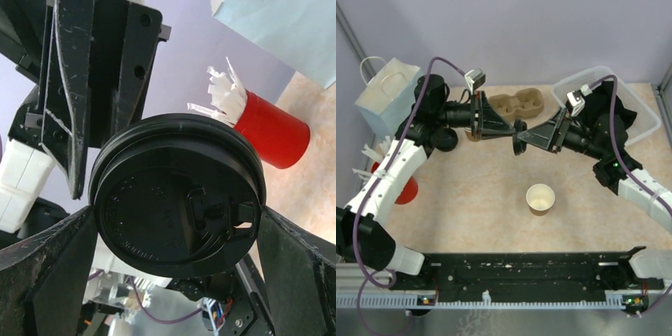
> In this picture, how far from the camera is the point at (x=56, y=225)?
11.6 centimeters
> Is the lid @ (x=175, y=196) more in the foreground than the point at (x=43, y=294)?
no
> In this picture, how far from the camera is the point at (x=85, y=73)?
16.9 centimeters
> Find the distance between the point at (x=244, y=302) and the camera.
54.0 centimeters
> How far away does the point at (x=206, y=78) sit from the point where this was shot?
72.4 centimeters
